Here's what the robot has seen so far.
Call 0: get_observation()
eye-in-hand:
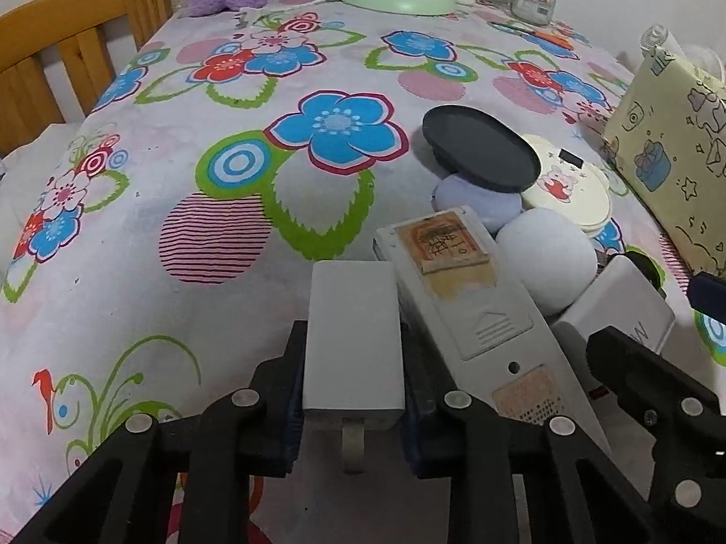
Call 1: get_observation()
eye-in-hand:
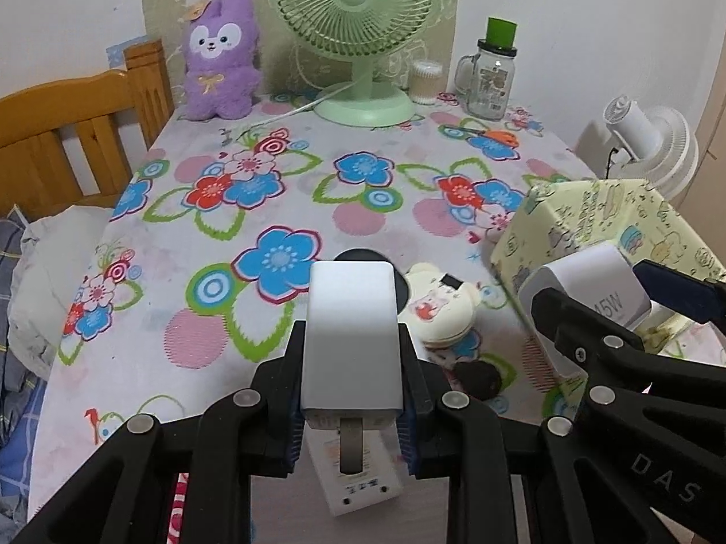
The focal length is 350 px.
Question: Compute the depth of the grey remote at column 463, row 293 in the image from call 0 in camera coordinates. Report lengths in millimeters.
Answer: 118

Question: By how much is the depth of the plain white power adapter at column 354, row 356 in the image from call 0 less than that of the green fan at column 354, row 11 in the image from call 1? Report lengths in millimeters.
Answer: 282

